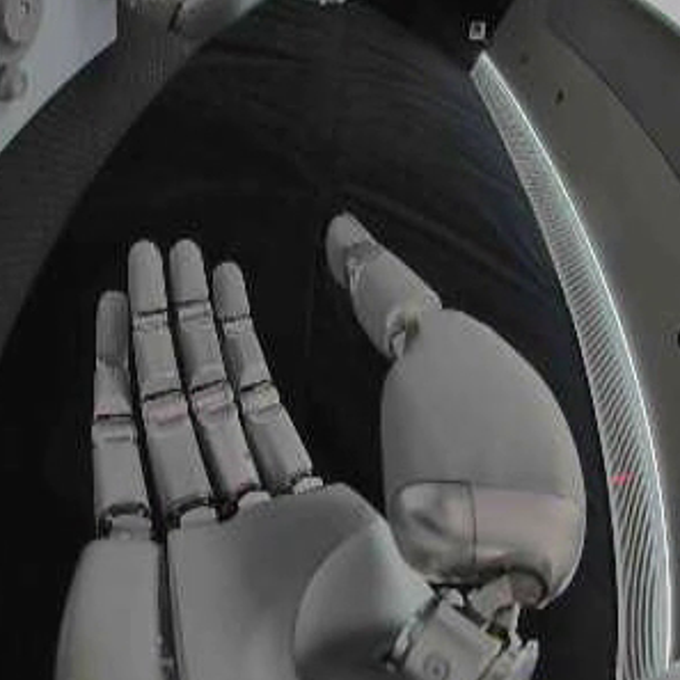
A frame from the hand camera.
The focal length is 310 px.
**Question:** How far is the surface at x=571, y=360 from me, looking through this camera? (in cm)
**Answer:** 128 cm

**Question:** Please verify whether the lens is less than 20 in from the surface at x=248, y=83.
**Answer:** nope

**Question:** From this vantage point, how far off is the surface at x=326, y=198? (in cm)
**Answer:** 96 cm

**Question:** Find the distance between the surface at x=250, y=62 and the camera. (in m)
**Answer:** 1.06 m

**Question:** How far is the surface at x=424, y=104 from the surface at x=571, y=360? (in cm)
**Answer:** 133 cm

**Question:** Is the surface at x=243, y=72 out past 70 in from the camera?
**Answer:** nope

